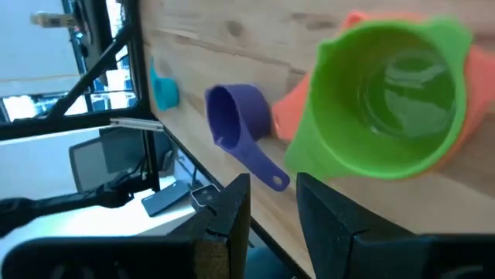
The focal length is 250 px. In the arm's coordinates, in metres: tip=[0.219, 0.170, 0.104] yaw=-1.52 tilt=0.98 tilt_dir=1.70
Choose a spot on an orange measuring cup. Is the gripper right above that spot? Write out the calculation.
Orange measuring cup: pixel (288, 108)
Going straight down, the gripper lands at: (403, 130)
Offset right in the image ≈ -0.067 m
Offset up in the image ≈ 0.005 m
Image right, in the arm's axes = (cos(yaw), sin(yaw)) = (cos(-1.52), sin(-1.52)) = (0.051, -0.999)
Image up, in the arm's axes = (-sin(yaw), cos(yaw)) = (0.999, 0.051)
Move = offset right * image right + offset up * image up = -0.067 * (0.051, -0.999) + 0.005 * (0.999, 0.051) = (0.002, 0.067) m
Target = tip + move = (0.219, 0.170) + (0.002, 0.067) = (0.221, 0.237) m
Distance to move = sqrt(0.002^2 + 0.067^2) = 0.067 m
Lined up (within 0.02 m)? 0.067 >= 0.02, so no
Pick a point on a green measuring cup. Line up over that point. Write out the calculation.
Green measuring cup: pixel (380, 125)
Going straight down, the gripper lands at: (403, 130)
Offset right in the image ≈ -0.013 m
Offset up in the image ≈ 0.001 m
Image right, in the arm's axes = (cos(yaw), sin(yaw)) = (cos(-1.52), sin(-1.52)) = (0.051, -0.999)
Image up, in the arm's axes = (-sin(yaw), cos(yaw)) = (0.999, 0.051)
Move = offset right * image right + offset up * image up = -0.013 * (0.051, -0.999) + 0.001 * (0.999, 0.051) = (0.000, 0.013) m
Target = tip + move = (0.219, 0.170) + (0.000, 0.013) = (0.219, 0.183) m
Distance to move = sqrt(0.000^2 + 0.013^2) = 0.013 m
Lined up before moving (within 0.02 m)? 0.013 < 0.02, so yes
